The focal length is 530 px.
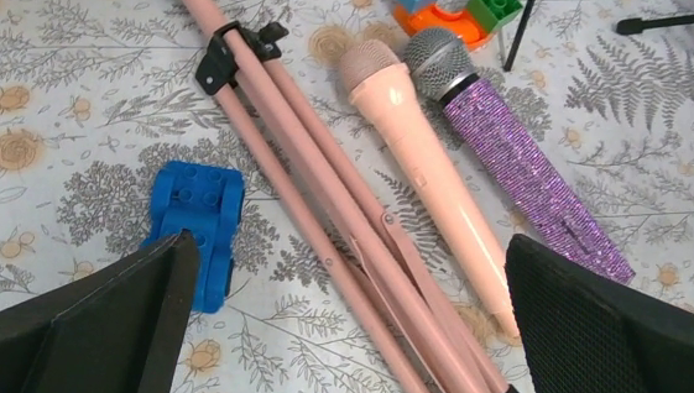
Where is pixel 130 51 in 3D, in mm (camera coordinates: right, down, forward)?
(-161, -108, 392)

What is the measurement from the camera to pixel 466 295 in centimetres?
38.5

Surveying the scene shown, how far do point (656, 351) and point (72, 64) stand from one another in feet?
1.338

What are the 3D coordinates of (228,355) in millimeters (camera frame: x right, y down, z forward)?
(-76, 101, 345)

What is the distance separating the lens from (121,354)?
0.104m

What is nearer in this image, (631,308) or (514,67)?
(631,308)

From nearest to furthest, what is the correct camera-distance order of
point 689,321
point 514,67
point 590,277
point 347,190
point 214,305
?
point 689,321 → point 590,277 → point 214,305 → point 347,190 → point 514,67

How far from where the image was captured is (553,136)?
1.436 feet

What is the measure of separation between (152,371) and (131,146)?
28.4 cm

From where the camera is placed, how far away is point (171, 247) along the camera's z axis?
0.429 feet

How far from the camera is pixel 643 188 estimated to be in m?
0.440

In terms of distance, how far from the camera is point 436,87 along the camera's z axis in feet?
1.289

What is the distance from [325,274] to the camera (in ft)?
1.216

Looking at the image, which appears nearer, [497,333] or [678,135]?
[497,333]

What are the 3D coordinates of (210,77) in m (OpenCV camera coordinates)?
(-0.096, -0.085, 0.374)

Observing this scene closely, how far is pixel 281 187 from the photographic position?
0.368m

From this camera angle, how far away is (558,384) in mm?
110

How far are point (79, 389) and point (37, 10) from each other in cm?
39.0

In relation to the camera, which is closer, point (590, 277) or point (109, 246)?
point (590, 277)

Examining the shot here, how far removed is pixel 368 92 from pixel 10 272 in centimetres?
25.9

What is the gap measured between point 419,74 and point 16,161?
0.937 ft

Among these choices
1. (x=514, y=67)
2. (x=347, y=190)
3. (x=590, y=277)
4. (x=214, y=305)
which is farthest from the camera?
(x=514, y=67)

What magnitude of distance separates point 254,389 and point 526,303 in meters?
0.254
